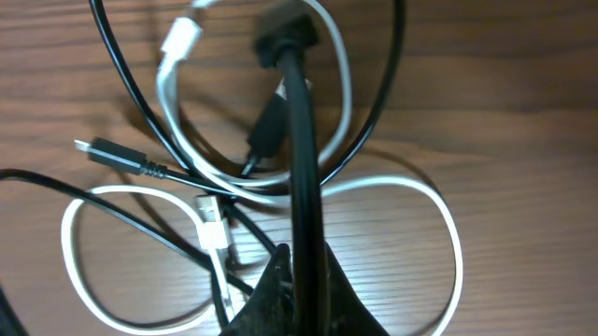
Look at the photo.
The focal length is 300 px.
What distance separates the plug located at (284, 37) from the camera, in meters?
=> 0.128 m
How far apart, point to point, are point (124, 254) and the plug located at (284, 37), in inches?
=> 5.4 in
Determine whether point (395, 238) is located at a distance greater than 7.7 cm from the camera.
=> yes
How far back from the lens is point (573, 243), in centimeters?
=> 14.8 cm
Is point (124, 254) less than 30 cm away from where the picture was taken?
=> yes
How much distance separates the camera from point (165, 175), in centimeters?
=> 14.3 cm
